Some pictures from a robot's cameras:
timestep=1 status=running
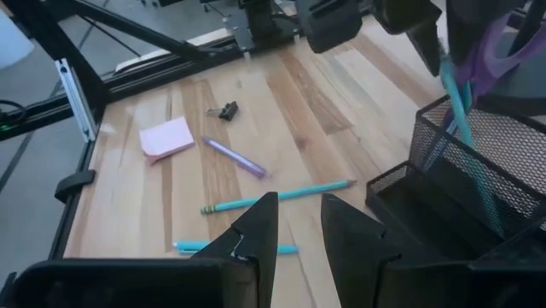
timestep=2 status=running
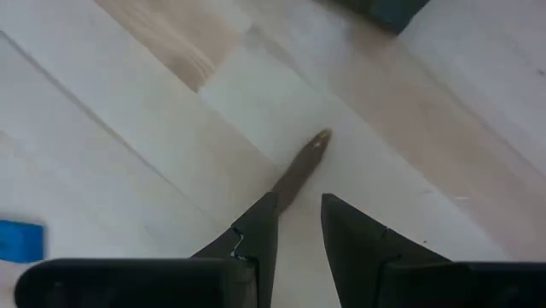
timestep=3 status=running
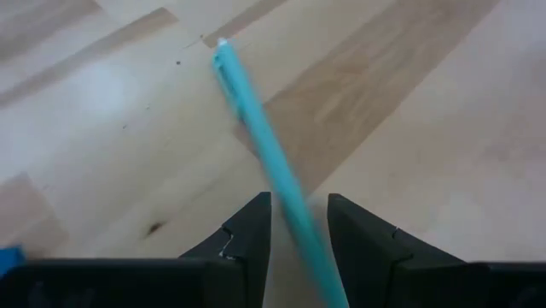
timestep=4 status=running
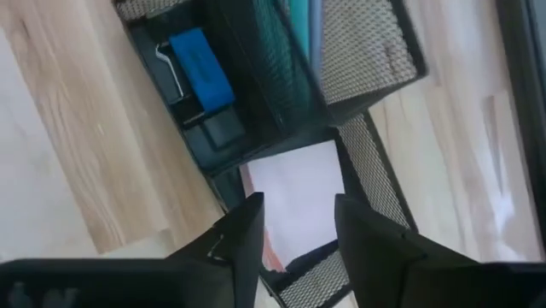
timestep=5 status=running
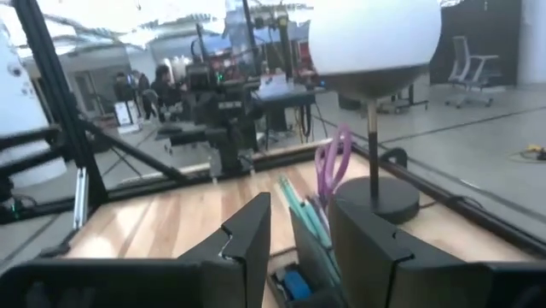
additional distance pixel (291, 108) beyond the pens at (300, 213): 907 millimeters
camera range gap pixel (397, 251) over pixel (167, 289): 26 millimeters
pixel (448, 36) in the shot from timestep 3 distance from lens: 162 millimeters
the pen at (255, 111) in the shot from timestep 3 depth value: 126 millimeters
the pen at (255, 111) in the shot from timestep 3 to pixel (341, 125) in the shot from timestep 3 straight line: 41 millimeters
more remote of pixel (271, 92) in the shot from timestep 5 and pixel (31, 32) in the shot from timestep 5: pixel (271, 92) in the shot from timestep 5
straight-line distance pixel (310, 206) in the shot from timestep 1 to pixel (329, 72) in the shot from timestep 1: 261 millimeters
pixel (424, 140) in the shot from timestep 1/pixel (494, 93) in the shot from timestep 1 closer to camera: pixel (424, 140) in the shot from timestep 1
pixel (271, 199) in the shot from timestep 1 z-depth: 98 millimeters
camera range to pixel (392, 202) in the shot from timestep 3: 117 millimeters
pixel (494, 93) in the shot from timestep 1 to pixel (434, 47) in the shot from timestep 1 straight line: 198 millimeters
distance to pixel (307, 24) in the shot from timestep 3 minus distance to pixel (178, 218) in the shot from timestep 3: 49 millimeters
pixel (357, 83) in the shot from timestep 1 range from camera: 434 millimeters
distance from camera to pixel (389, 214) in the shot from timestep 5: 455 millimeters
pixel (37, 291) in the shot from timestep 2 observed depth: 36 millimeters
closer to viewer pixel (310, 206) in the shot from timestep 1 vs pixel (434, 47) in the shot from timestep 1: pixel (434, 47) in the shot from timestep 1
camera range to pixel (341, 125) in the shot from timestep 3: 132 millimeters
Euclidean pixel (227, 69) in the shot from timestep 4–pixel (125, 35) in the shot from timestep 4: 66 millimeters
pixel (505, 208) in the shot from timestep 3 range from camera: 120 millimeters
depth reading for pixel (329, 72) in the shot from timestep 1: 469 millimeters
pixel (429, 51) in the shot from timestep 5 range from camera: 384 millimeters
